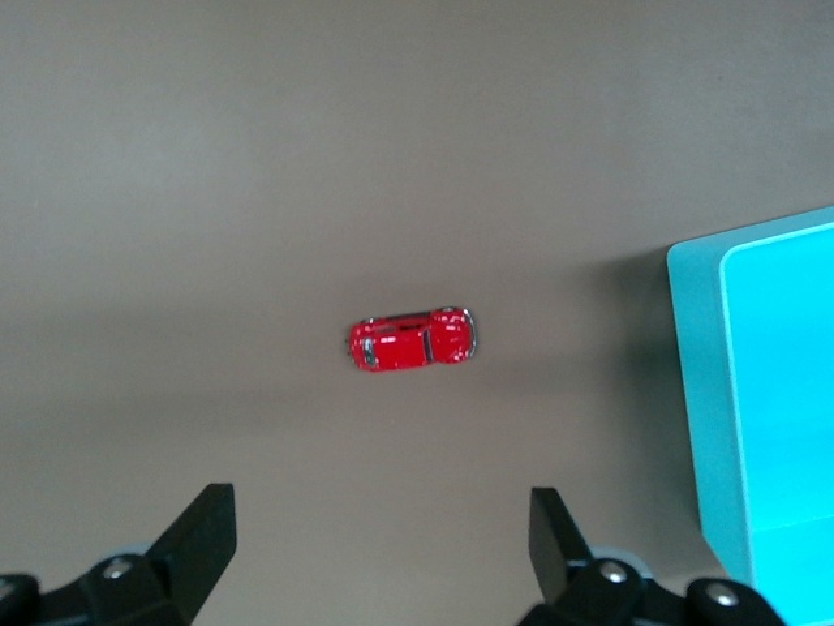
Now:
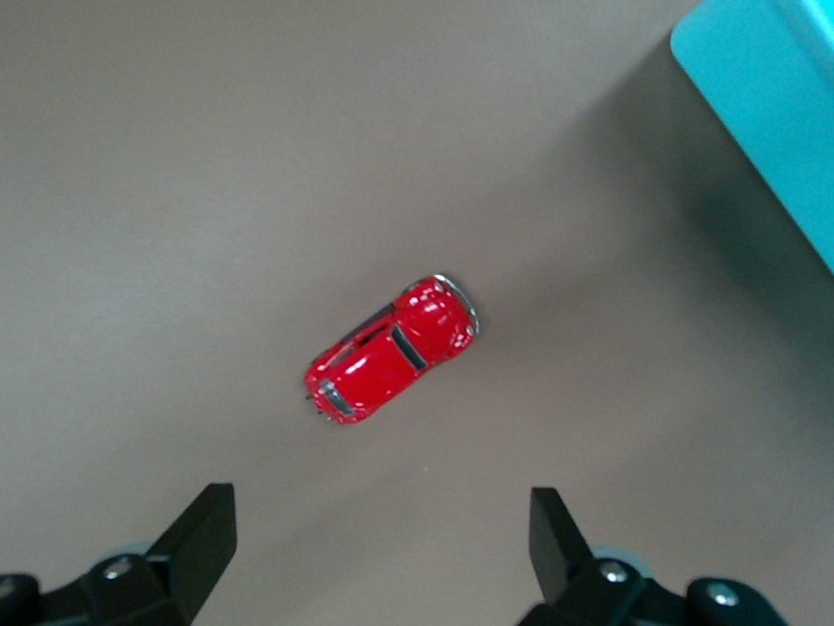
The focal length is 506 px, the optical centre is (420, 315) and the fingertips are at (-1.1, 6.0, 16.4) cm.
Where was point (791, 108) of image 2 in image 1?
[705, 335]
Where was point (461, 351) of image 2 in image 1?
[455, 363]
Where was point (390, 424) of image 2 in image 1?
[389, 383]
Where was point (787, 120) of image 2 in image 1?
[702, 341]
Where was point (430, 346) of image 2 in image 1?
[438, 350]
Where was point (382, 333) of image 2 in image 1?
[417, 329]
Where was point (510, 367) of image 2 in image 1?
[477, 386]
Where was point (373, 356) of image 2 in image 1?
[404, 340]
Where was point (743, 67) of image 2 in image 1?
[693, 293]
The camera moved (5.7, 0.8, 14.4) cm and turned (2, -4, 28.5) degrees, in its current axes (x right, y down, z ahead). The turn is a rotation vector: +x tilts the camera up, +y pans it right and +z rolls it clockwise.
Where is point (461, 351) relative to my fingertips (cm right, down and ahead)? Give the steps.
Match in image 1: (455, 363)
Lens distortion: small
Corrected for the turn = (455, 363) rotated by (-2, 4, -28.5) degrees = (513, 349)
Parallax in x = 513 − 461 = 52 px
Pixels from centre = 513 − 420 = 93 px
Depth = (focal length × move right − pixels from centre × move ahead) ÷ parallax = (506 × 5.7 − 93 × 14.4) ÷ 52 = (2884.2 − 1339.2) ÷ 52 = 1545 ÷ 52 = 29.7 cm
Right of the camera = (x − centre x) × depth ÷ focal length = (461 − 420) × 29.7 ÷ 506 = 2.4 cm
Down from the camera = (y − centre y) × depth ÷ focal length = (351 − 315) × 29.7 ÷ 506 = 2.1 cm
Offset = (right, down, depth) − fingertips = (2.4, 2.1, 29.7) − (-1.1, 6.0, 16.4) = (3.5, -3.9, 13.3) cm
Between the fingers? no
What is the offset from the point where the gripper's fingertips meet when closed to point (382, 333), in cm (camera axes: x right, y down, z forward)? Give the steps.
Match in image 1: (417, 329)
Lens distortion: small
Corrected for the turn = (417, 329) rotated by (-2, 4, -28.5) degrees = (462, 337)
Parallax in x = 462 − 382 = 80 px
Pixels from centre = 462 − 420 = 42 px
Depth = (focal length × move right − pixels from centre × move ahead) ÷ parallax = (506 × 5.7 − 42 × 14.4) ÷ 80 = (2884.2 − 604.8) ÷ 80 = 2279.4 ÷ 80 = 28.5 cm
Right of the camera = (x − centre x) × depth ÷ focal length = (382 − 420) × 28.5 ÷ 506 = -2.1 cm
Down from the camera = (y − centre y) × depth ÷ focal length = (333 − 315) × 28.5 ÷ 506 = 1.0 cm
Offset = (right, down, depth) − fingertips = (-2.1, 1.0, 28.5) − (-1.1, 6.0, 16.4) = (-1.0, -5.0, 12.1) cm
Between the fingers? no
